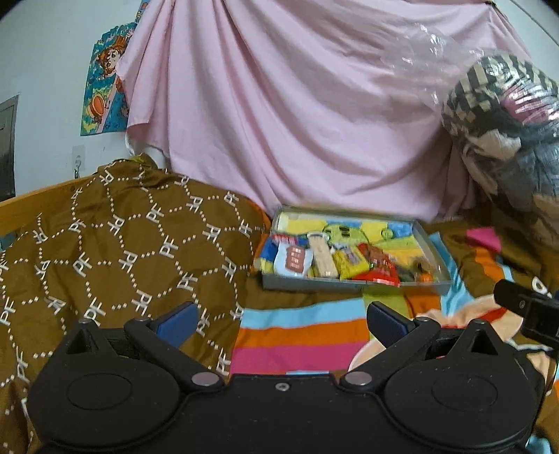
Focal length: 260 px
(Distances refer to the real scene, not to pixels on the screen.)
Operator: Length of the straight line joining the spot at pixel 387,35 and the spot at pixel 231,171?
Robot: Roughly 55.8 cm
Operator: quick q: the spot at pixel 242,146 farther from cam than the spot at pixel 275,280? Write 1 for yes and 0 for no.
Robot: 1
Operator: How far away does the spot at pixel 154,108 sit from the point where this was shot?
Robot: Roughly 55.7 cm
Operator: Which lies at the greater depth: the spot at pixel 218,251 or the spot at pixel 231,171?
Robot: The spot at pixel 231,171
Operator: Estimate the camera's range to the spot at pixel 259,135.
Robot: Roughly 58.5 cm
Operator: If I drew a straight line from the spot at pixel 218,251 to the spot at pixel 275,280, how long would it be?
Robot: Roughly 10.7 cm
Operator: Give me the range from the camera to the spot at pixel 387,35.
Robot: Roughly 49.0 cm
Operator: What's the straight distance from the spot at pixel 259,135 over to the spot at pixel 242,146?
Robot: Roughly 5.7 cm
